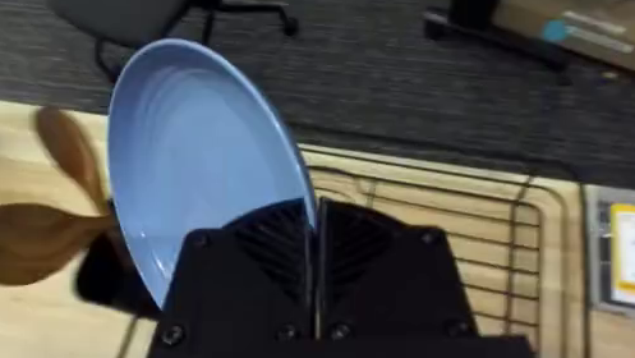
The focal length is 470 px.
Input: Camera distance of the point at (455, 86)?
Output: 1.71 m or so.
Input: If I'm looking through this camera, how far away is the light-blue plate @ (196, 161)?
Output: About 0.23 m.
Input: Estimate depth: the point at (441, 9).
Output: I'd say 1.76 m.
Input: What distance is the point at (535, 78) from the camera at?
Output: Roughly 1.70 m.
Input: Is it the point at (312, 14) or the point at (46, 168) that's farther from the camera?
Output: It's the point at (312, 14).
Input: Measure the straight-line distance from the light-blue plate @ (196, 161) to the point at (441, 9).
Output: I'd say 1.74 m.
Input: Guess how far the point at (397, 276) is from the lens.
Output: I'd estimate 0.14 m.
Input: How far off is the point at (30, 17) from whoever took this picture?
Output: Its depth is about 2.02 m.
